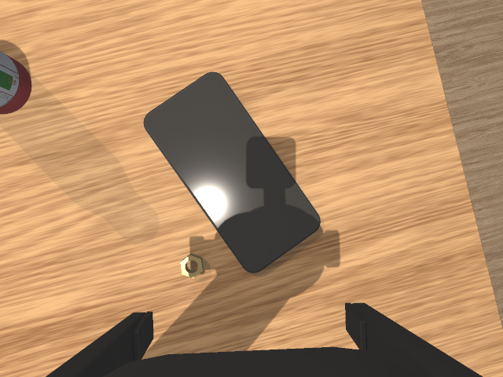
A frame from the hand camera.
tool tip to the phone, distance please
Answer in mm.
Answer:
136mm
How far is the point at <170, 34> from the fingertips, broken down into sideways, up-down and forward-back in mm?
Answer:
left 61mm, up 176mm and forward 128mm
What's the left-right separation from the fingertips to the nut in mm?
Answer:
left 45mm
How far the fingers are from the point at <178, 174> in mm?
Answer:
145mm
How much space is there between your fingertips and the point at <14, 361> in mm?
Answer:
233mm
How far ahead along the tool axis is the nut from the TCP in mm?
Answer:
118mm
